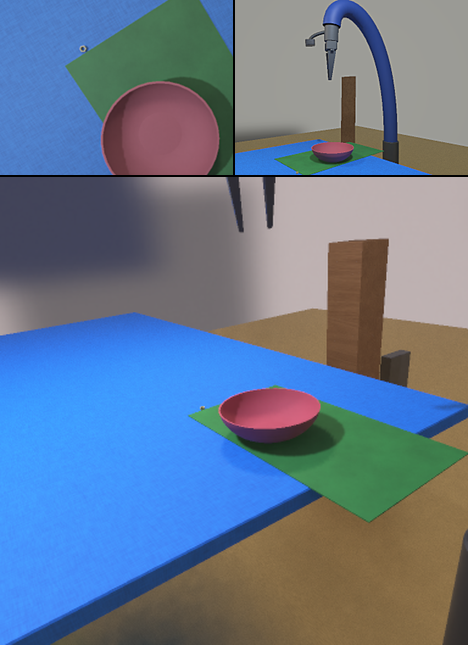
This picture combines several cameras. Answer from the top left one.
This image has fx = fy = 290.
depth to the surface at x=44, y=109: 19.8 in.
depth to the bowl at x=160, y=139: 18.6 in.
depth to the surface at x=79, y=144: 19.6 in.
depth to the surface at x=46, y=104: 19.8 in.
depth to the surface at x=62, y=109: 19.7 in.
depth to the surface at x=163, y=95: 17.9 in.
